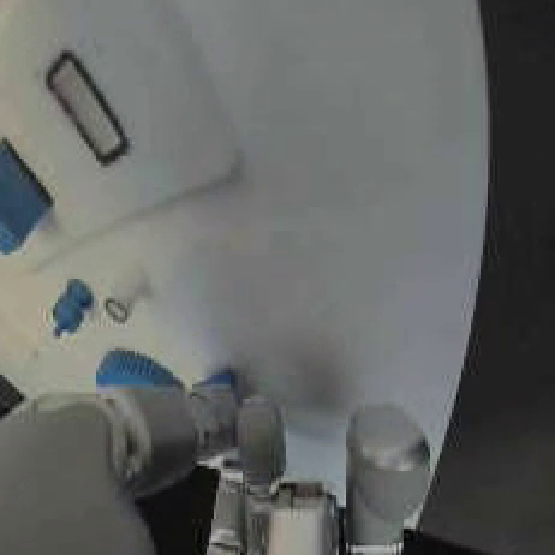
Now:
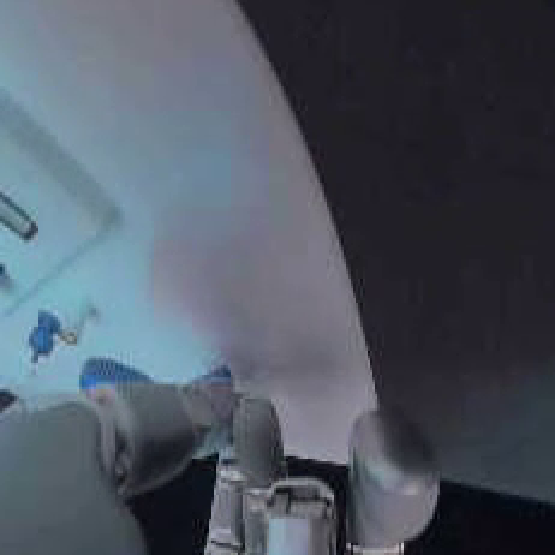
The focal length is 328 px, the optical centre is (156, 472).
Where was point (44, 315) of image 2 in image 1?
[75, 284]
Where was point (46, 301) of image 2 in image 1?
[91, 263]
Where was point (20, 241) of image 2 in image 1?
[94, 164]
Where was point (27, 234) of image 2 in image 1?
[109, 154]
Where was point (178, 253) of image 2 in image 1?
[296, 239]
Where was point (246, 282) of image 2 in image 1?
[362, 297]
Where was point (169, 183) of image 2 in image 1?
[323, 149]
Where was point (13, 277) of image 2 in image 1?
[59, 219]
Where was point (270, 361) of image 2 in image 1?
[347, 394]
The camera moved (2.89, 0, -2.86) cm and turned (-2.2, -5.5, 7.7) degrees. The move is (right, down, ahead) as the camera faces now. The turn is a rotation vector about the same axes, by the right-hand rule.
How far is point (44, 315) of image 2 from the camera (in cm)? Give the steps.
In image 1: (75, 284)
Lens distortion: too large to triangulate
Depth ≈ 15.5 cm
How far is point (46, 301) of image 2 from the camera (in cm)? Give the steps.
In image 1: (91, 263)
Lens distortion: too large to triangulate
Depth ≈ 14.4 cm
